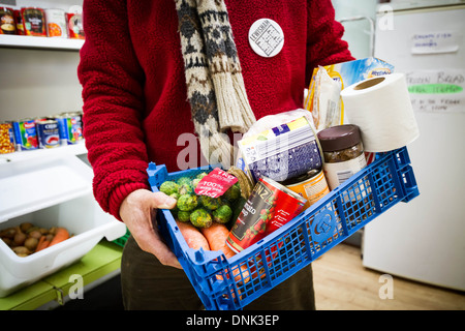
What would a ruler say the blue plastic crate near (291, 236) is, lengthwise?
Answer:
359 mm.
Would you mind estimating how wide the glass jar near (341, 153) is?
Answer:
63 mm.
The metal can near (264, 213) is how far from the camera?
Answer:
599 mm.
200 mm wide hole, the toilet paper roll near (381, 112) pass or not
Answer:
Yes.
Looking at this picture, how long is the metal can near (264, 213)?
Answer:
117 mm.
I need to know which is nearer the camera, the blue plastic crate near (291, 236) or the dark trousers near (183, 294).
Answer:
The blue plastic crate.
